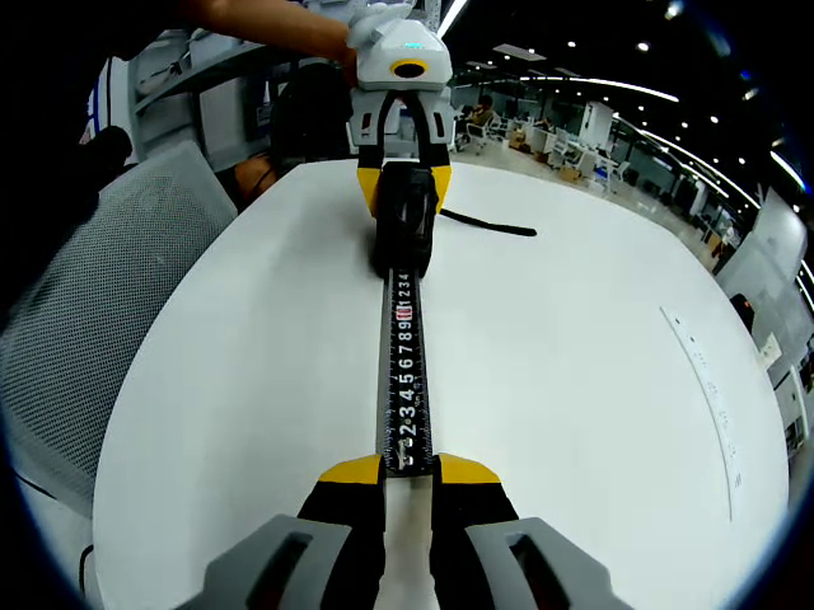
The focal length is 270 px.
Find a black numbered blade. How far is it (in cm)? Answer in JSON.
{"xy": [408, 437], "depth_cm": 12.6}
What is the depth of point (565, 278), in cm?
25.1
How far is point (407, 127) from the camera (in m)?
1.131
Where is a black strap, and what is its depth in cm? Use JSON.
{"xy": [510, 229], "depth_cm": 30.1}
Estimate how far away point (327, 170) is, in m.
0.446
